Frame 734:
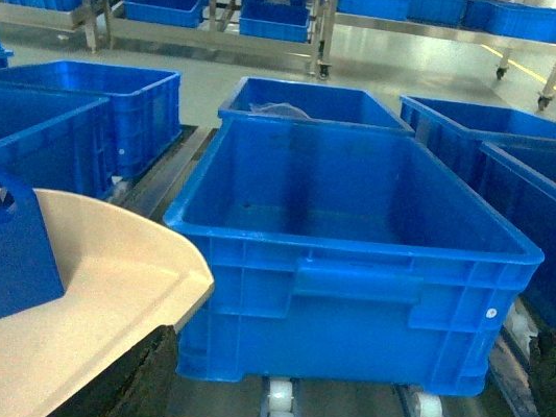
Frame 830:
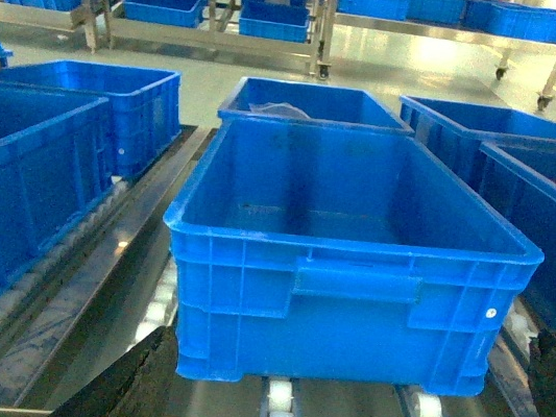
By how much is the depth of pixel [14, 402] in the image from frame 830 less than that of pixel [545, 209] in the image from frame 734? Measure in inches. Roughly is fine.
7
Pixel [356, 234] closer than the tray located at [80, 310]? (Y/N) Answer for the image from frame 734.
N.
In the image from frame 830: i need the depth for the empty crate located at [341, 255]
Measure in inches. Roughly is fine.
13
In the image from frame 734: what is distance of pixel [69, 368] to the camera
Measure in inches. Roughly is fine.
10
